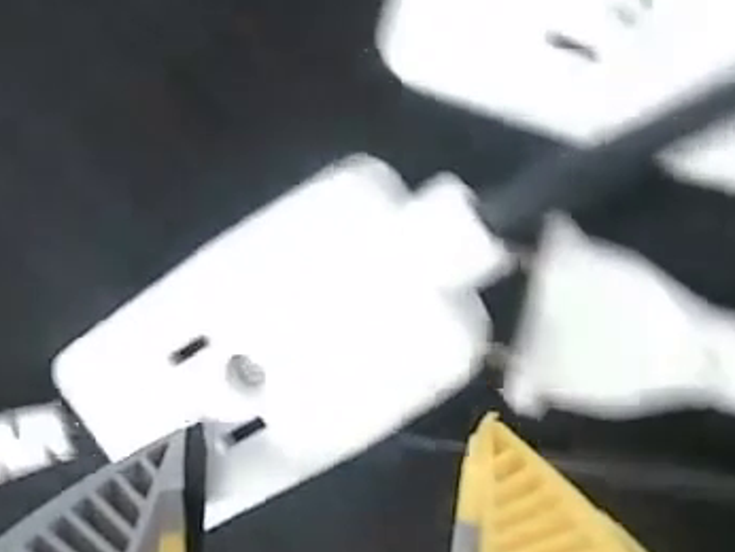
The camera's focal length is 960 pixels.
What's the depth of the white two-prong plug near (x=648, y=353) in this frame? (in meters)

About 0.119 meters

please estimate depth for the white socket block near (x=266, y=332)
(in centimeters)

About 11.3 centimeters

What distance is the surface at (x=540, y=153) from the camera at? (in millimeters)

About 126 millimeters

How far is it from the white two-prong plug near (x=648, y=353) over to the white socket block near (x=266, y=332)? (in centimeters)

About 4.5 centimeters

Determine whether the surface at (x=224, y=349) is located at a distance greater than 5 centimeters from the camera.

Yep

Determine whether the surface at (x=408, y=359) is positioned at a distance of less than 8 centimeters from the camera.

Nope

